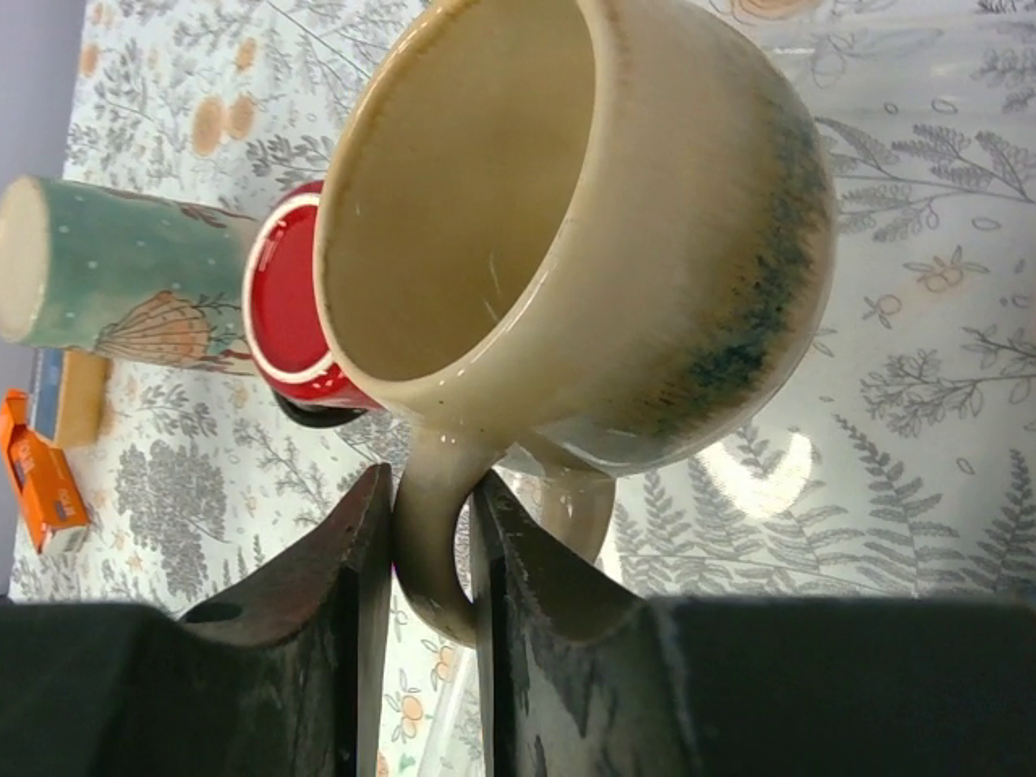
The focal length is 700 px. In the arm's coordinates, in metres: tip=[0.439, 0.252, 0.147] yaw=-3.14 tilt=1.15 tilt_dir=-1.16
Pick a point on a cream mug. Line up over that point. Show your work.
Cream mug: at (573, 233)
Going straight down, the gripper lands at: (682, 480)
Error right in the image ≈ 0.052 m, ignoring height (the point only appears left of the landing spot because of the viewpoint)
Error up in the image ≈ 0.034 m
Image right, in the arm's axes = (cos(yaw), sin(yaw)) = (cos(-3.14), sin(-3.14)) = (-1.000, -0.002)
Image up, in the arm's axes = (-sin(yaw), cos(yaw)) = (0.002, -1.000)
Move = error right · image right + error up · image up = 0.052 · (-1.000, -0.002) + 0.034 · (0.002, -1.000) = (-0.052, -0.034) m
New position = tip + move = (0.439, 0.252) + (-0.052, -0.034) = (0.387, 0.218) m
Distance to move = √((-0.052)² + (-0.034)²) = 0.062 m
Lined up to begin with (within 0.02 m)? 0.062 ≥ 0.02, so no
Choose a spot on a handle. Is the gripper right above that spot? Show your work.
Handle: at (455, 457)
Going straight down, the gripper lands at: (682, 480)
Error right in the image ≈ 0.018 m, ignoring height (the point only appears left of the landing spot because of the viewpoint)
Error up in the image ≈ 0.004 m
Image right, in the arm's axes = (cos(yaw), sin(yaw)) = (cos(-3.14), sin(-3.14)) = (-1.000, -0.002)
Image up, in the arm's axes = (-sin(yaw), cos(yaw)) = (0.002, -1.000)
Move = error right · image right + error up · image up = 0.018 · (-1.000, -0.002) + 0.004 · (0.002, -1.000) = (-0.018, -0.004) m
New position = tip + move = (0.439, 0.252) + (-0.018, -0.004) = (0.421, 0.248) m
Distance to move = √((-0.018)² + (-0.004)²) = 0.018 m
Lined up (within 0.02 m)? 0.018 < 0.02, so yes
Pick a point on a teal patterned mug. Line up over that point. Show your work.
Teal patterned mug: at (112, 263)
Going straight down, the gripper lands at: (682, 480)
Error right in the image ≈ -0.197 m
Error up in the image ≈ 0.093 m
Image right, in the arm's axes = (cos(yaw), sin(yaw)) = (cos(-3.14), sin(-3.14)) = (-1.000, -0.002)
Image up, in the arm's axes = (-sin(yaw), cos(yaw)) = (0.002, -1.000)
Move = error right · image right + error up · image up = -0.197 · (-1.000, -0.002) + 0.093 · (0.002, -1.000) = (0.197, -0.093) m
New position = tip + move = (0.439, 0.252) + (0.197, -0.093) = (0.636, 0.159) m
Distance to move = √(0.197² + (-0.093)²) = 0.218 m
Lined up to begin with (within 0.02 m)? 0.218 ≥ 0.02, so no
